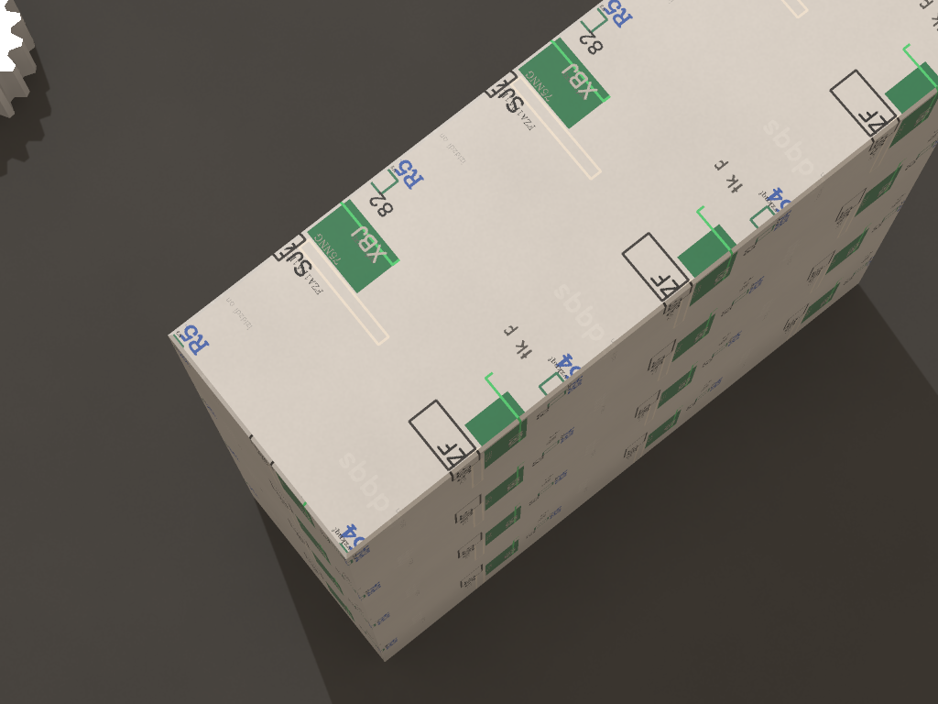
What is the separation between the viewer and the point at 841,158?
54.0 cm

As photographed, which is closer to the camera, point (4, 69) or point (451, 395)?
point (451, 395)

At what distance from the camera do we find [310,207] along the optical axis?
0.744 metres

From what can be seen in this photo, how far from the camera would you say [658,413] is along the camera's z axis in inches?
26.48

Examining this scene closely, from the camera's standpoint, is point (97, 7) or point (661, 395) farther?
point (97, 7)

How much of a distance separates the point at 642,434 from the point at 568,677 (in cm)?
7.5

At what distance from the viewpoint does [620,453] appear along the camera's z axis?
0.688m

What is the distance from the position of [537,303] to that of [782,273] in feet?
0.324

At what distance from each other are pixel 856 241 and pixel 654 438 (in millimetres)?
87

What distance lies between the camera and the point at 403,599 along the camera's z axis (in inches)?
24.93

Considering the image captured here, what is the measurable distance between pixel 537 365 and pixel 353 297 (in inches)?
1.55

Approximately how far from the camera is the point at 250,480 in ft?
2.199

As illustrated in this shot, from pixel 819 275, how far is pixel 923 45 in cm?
12.6

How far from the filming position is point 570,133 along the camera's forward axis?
54.1 cm

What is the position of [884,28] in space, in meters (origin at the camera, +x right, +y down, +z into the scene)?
(0.085, -0.066, 0.546)

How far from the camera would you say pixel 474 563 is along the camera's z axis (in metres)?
0.670

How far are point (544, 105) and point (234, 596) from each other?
0.226m

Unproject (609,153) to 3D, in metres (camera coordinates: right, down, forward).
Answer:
(0.028, -0.040, 0.540)

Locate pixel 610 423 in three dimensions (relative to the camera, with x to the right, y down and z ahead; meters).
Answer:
(0.033, 0.017, 0.625)

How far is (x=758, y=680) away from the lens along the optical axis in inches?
28.14

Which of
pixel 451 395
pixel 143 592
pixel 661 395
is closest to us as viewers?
pixel 451 395

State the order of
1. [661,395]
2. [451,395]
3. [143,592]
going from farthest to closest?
[143,592] > [661,395] > [451,395]
